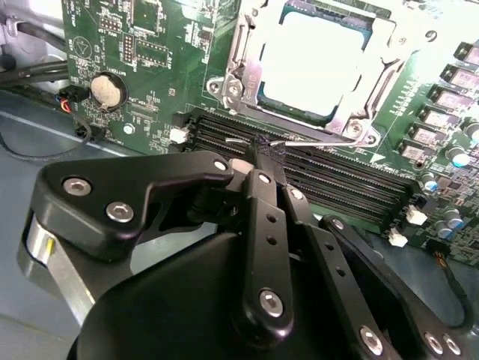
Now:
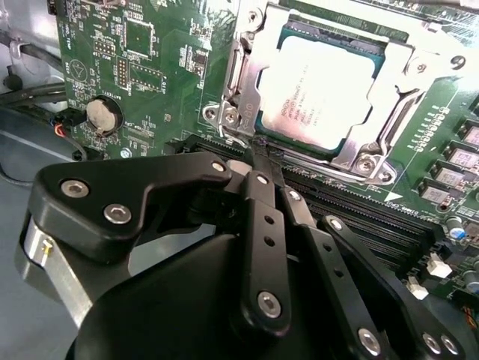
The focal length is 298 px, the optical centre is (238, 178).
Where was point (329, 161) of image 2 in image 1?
[323, 127]
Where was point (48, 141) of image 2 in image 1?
[47, 120]
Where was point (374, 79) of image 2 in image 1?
[363, 50]
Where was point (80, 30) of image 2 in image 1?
[86, 7]
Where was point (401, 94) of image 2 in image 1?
[385, 64]
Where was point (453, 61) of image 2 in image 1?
[427, 35]
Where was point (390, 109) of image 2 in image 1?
[376, 77]
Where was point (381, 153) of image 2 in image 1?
[368, 117]
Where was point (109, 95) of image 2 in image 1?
[114, 71]
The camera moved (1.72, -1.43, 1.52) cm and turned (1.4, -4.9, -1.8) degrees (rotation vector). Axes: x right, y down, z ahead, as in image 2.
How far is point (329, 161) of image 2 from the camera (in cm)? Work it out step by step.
In image 1: (323, 127)
Lens distortion: small
With the camera's turn undone = (323, 127) rotated by (-1.4, 4.9, 1.8) degrees = (352, 136)
Shift in y = 136 − 161 = -25 px
Pixels from centre = 136 − 178 = -42 px
Depth = (focal length × move down − pixels from centre × move ahead) ÷ shift = (298 × (-1.43) − (-42) × 1.52) ÷ (-25) = (-426.14 − (-63.84)) ÷ (-25) = -362.3 ÷ (-25) = 14.5 cm
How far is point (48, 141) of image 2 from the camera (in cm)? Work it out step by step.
In image 1: (47, 120)
Lens distortion: small
With the camera's turn undone = (47, 120) rotated by (-1.4, 4.9, 1.8) degrees = (84, 125)
Shift in x = 84 − 48 = 36 px
Pixels from centre = 84 − 238 = -154 px
Depth = (focal length × move right − pixels from centre × move ahead) ÷ shift = (298 × 1.72 − (-154) × 1.52) ÷ 36 = (512.56 − (-234.08)) ÷ 36 = 746.64 ÷ 36 = 20.7 cm
